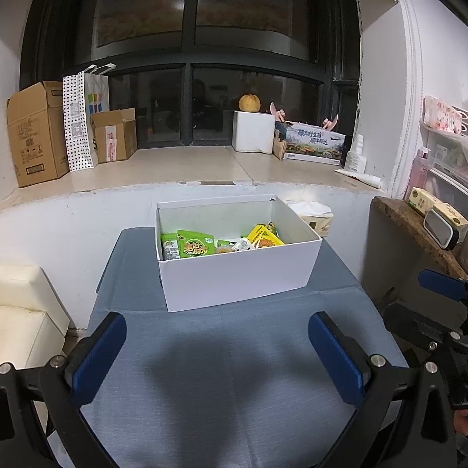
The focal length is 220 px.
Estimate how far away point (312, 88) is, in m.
0.860
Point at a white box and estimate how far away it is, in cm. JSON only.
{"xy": [241, 277], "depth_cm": 36.7}
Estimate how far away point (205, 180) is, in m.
0.570
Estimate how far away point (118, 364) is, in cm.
28.5
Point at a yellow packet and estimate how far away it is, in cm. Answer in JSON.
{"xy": [264, 236], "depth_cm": 47.9}
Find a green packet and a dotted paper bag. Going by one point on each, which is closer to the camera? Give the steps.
Green packet: at (196, 245), depth ≈ 43.9 cm
Dotted paper bag: at (79, 122), depth ≈ 59.5 cm
Depths: 43.9 < 59.5
Closer to the camera: green packet
